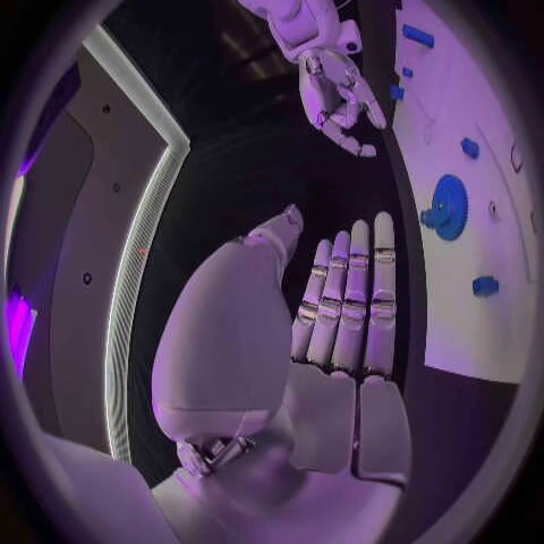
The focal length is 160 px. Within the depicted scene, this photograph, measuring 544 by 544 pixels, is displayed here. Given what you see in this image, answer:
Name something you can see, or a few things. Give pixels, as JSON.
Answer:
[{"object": "toothed disc", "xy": [448, 206]}]

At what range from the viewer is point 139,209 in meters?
0.895
